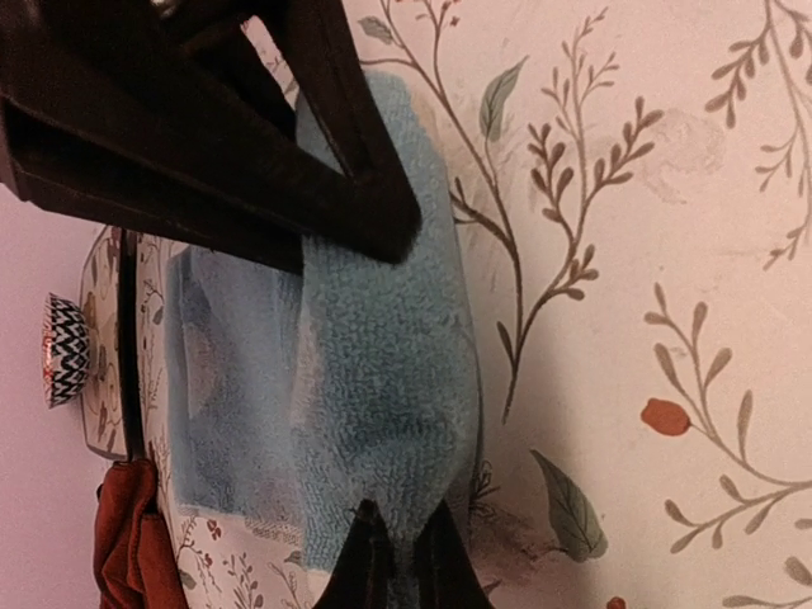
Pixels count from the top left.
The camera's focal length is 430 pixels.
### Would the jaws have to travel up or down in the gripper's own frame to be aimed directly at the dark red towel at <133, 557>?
It's down in the gripper's frame.

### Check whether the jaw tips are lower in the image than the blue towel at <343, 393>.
Yes.

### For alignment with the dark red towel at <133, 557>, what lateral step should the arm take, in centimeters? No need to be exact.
Something like 20 centimeters to the left.

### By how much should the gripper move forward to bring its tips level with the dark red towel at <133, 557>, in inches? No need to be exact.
About 3 inches, forward only.

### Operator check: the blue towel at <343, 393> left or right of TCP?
Left!

